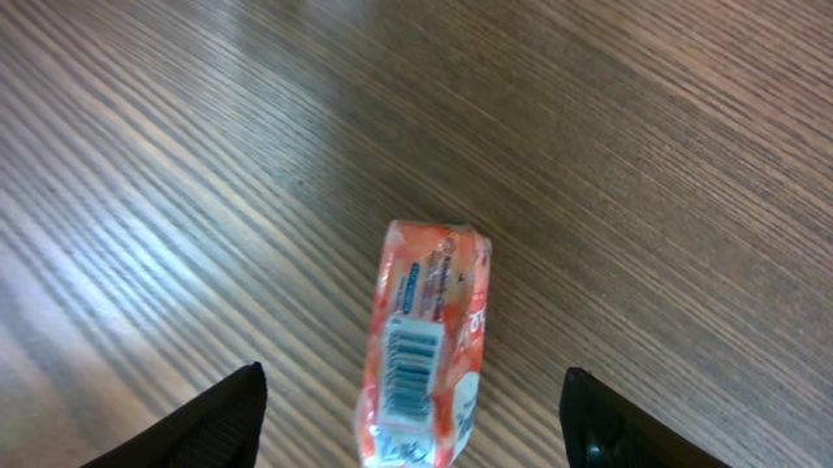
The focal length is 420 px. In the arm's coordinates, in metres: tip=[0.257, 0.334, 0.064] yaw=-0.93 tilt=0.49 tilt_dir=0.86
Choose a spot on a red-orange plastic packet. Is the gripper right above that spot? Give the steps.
Red-orange plastic packet: at (418, 398)
Going straight down, the gripper lands at: (421, 360)
Gap right in the image ≈ -0.001 m
Gap up in the image ≈ -0.011 m
Image right, in the arm's axes = (cos(yaw), sin(yaw)) = (cos(-0.93), sin(-0.93)) = (0.598, -0.802)
Image up, in the arm's axes = (-sin(yaw), cos(yaw)) = (0.802, 0.598)
Move = gap right * image right + gap up * image up = -0.001 * (0.598, -0.802) + (-0.011) * (0.802, 0.598) = (-0.009, -0.006) m
New position = tip + move = (0.257, 0.334) + (-0.009, -0.006) = (0.248, 0.328) m
Length of the move = sqrt((-0.009)^2 + (-0.006)^2) = 0.011 m
Lined up (within 0.02 m)? 0.011 < 0.02, so yes
